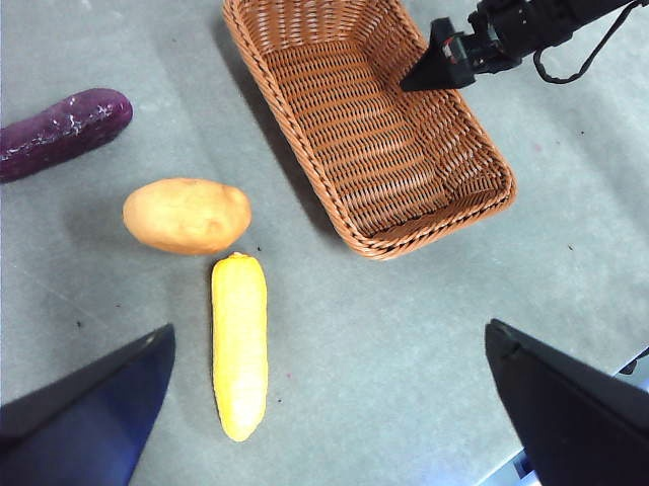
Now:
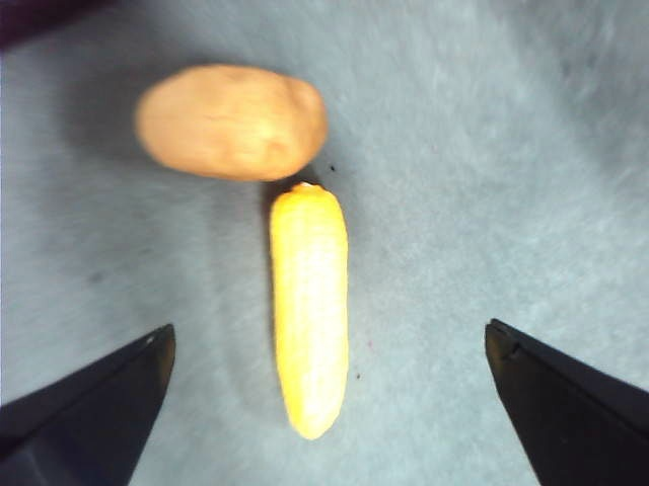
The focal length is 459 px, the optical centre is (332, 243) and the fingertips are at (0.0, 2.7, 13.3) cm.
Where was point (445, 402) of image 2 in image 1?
[350, 422]
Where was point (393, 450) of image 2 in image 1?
[309, 462]
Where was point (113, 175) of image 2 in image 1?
[99, 253]
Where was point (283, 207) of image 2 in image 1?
[220, 266]
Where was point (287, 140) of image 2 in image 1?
[222, 220]
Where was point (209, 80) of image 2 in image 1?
[171, 185]
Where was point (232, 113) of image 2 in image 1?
[185, 203]
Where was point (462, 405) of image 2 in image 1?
[364, 425]
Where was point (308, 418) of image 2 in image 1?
[236, 418]
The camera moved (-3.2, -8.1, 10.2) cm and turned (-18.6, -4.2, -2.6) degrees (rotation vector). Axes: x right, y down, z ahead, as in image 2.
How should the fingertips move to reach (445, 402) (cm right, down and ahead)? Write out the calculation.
Same point in image 1: (350, 422)
Lens distortion: small
Corrected for the turn = (350, 422) rotated by (18.6, 4.2, 2.6) degrees = (377, 266)
Shift in y = 266 - 402 = -136 px
Pixels from centre = 266 - 243 = 23 px
Depth = (focal length * move down - pixels from centre * move ahead) / shift = (459 * (-8.1) - 23 * 10.2) / (-136) = (-3717.9 - 234.6) / (-136) = -3952.5 / (-136) = 29.1 cm
Right of the camera = (x - centre x) * depth / focal length = (445 - 332) * 29.1 / 459 = 7.2 cm
Down from the camera = (y - centre y) * depth / focal length = (402 - 243) * 29.1 / 459 = 10.1 cm
Offset = (right, down, depth) - fingertips = (7.2, 10.1, 29.1) - (0.0, 2.7, 13.3) = (7.2, 7.4, 15.8) cm
Would closing now pinch that exact spot? no
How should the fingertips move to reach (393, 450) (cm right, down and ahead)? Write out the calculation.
Same point in image 1: (309, 462)
Lens distortion: small
Corrected for the turn = (309, 462) rotated by (18.6, 4.2, 2.6) degrees = (338, 298)
Shift in y = 298 - 450 = -152 px
Pixels from centre = 298 - 243 = 55 px
Depth = (focal length * move down - pixels from centre * move ahead) / shift = (459 * (-8.1) - 55 * 10.2) / (-152) = (-3717.9 - 561) / (-152) = -4278.9 / (-152) = 28.2 cm
Right of the camera = (x - centre x) * depth / focal length = (393 - 332) * 28.2 / 459 = 3.7 cm
Down from the camera = (y - centre y) * depth / focal length = (450 - 243) * 28.2 / 459 = 12.7 cm
Offset = (right, down, depth) - fingertips = (3.7, 12.7, 28.2) - (0.0, 2.7, 13.3) = (3.7, 10.0, 14.9) cm
Would closing now pinch that exact spot? no
